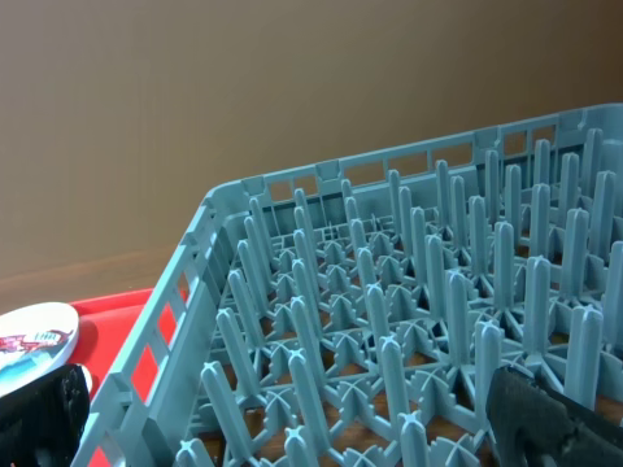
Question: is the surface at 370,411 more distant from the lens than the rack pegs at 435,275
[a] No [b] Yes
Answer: a

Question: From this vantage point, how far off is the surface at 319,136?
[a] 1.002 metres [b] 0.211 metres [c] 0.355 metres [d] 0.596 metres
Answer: d

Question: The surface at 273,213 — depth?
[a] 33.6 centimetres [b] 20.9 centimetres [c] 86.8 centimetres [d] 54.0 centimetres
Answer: d

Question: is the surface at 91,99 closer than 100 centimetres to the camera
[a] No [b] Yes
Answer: b

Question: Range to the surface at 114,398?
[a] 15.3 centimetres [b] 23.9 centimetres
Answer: b

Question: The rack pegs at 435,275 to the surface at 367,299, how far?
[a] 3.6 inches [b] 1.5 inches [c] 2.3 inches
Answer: c

